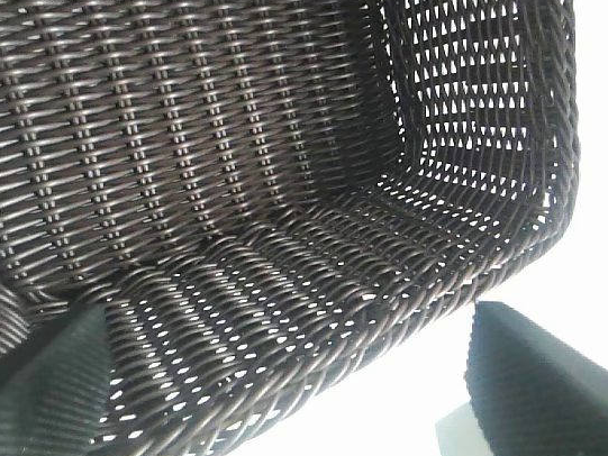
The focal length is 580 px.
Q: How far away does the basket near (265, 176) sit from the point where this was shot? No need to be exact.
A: 34 centimeters
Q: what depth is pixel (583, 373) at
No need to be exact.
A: 10 centimeters
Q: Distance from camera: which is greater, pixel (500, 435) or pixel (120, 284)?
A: pixel (120, 284)
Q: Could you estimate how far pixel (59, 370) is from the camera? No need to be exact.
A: 9 centimeters
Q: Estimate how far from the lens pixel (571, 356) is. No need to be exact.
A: 10 centimeters
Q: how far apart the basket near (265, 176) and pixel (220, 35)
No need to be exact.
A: 8 centimeters
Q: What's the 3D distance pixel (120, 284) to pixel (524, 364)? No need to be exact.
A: 24 centimeters
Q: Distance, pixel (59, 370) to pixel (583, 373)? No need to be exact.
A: 8 centimeters
